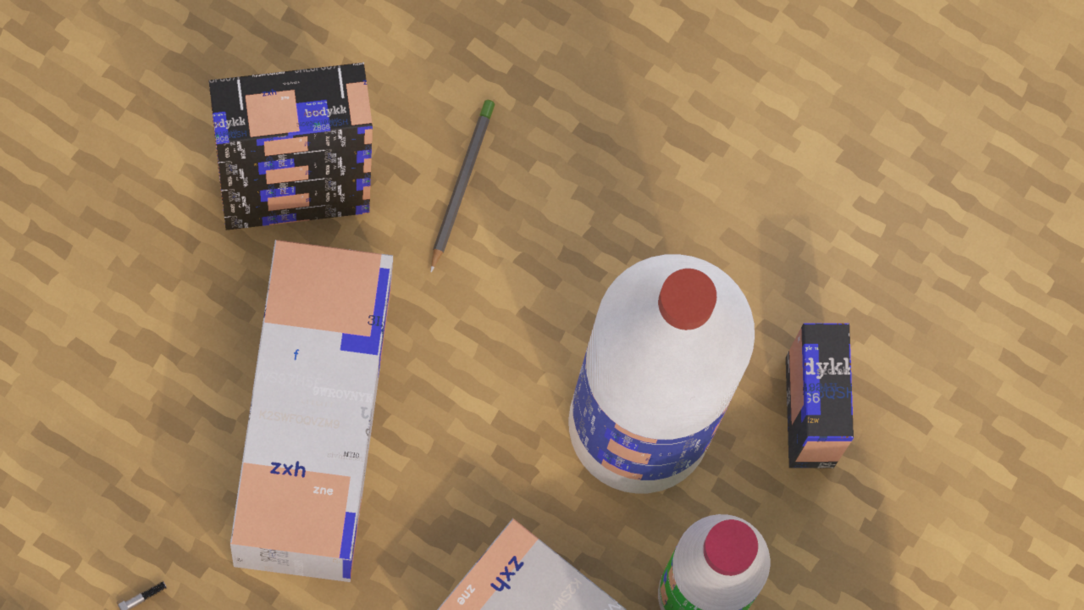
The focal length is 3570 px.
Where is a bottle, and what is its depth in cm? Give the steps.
Pixel: (716, 567)
Opposite edges: (668, 562), (769, 562)
Apparent size = 769 - 668 = 101 px
Physical size ≈ 5.8 cm
Depth = focal length * physical size / apparent size = 3570 * 5.8 / 101 = 205.0 cm
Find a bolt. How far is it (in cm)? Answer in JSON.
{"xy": [141, 597], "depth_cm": 213.7}
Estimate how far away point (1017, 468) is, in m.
2.195
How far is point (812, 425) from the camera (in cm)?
210.4
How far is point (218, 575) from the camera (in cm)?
215.0
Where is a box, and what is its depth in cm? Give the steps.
Pixel: (293, 145)
Opposite edges: (217, 155), (371, 137)
Apparent size = sqrt((371 - 217)^2 + (155 - 137)^2) = 155 px
Physical size ≈ 8.9 cm
Depth = focal length * physical size / apparent size = 3570 * 8.9 / 155 = 205.0 cm
